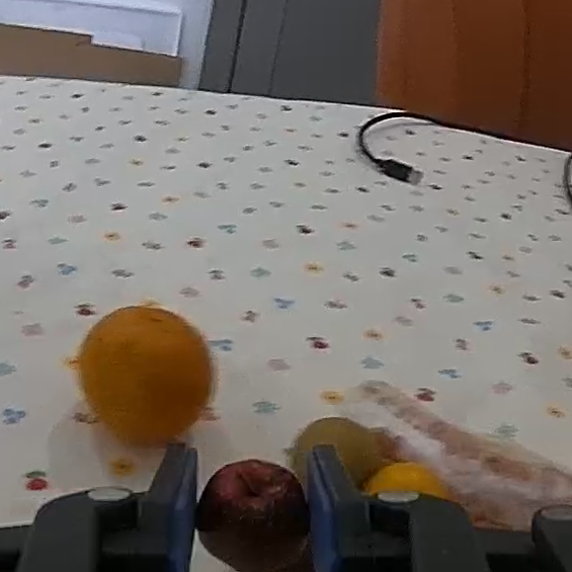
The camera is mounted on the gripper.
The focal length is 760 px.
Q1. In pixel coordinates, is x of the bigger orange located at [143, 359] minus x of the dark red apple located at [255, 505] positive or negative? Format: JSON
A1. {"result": "negative"}

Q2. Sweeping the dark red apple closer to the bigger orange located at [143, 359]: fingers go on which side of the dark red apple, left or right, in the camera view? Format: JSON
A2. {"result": "right"}

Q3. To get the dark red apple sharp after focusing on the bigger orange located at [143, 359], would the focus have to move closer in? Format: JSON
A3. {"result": "yes"}

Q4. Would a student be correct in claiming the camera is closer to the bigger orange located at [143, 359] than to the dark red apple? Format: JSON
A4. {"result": "no"}

